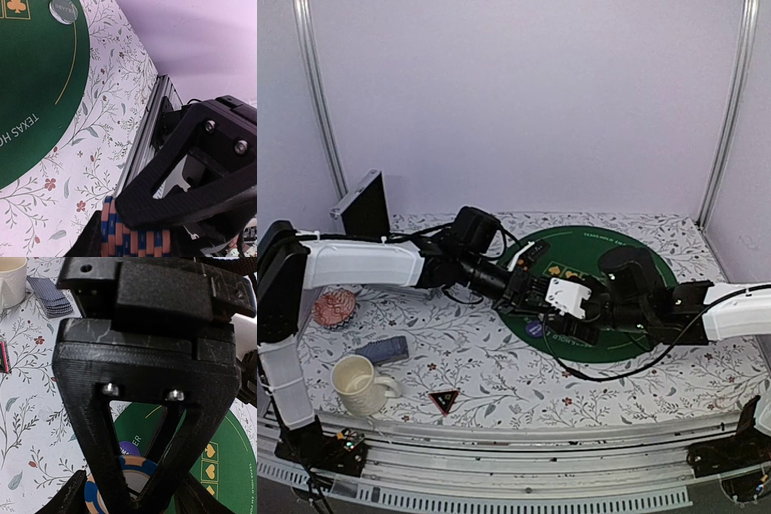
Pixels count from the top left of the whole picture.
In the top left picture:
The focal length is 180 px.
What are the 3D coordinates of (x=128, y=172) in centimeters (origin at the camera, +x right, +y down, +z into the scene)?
(0.0, 8.9, 36.3)

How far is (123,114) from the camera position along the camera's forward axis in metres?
0.382

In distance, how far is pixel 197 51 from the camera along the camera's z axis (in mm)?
548

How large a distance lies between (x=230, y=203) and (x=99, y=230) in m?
0.059

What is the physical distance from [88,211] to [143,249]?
0.724 ft

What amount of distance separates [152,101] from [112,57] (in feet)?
0.697

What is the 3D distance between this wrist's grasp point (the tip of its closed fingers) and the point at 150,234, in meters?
0.027

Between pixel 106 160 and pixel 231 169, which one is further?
pixel 106 160

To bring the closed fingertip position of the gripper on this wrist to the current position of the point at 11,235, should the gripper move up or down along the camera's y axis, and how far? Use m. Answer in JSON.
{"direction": "down", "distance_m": 0.074}

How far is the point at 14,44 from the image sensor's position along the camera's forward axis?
0.647 ft

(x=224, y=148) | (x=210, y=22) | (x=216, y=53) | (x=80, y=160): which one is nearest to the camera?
(x=224, y=148)

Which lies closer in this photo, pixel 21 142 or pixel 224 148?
pixel 224 148

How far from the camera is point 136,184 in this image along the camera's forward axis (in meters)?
0.076

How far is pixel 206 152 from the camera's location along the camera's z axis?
0.324ft

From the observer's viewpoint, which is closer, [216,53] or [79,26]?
[79,26]

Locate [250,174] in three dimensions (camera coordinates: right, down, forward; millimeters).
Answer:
(52, 20, 64)

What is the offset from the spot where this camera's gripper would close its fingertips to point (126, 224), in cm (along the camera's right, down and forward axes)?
(-0.4, -1.4, -3.1)

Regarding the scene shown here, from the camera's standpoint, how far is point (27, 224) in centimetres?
17.9

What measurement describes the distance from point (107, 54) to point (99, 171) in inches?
9.57

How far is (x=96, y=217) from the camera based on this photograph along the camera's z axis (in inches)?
3.23

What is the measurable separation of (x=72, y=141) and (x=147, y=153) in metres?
0.211

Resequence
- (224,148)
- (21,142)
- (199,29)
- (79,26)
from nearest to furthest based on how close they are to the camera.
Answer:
(224,148), (21,142), (79,26), (199,29)

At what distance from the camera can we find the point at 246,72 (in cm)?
55.1

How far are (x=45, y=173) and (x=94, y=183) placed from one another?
9.2 centimetres

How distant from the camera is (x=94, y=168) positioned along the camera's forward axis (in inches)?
11.44

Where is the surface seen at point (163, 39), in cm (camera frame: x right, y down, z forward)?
(11.3, -28.9, 54.1)

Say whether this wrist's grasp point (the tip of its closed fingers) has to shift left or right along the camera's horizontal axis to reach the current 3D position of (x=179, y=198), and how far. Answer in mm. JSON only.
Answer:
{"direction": "right", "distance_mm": 17}
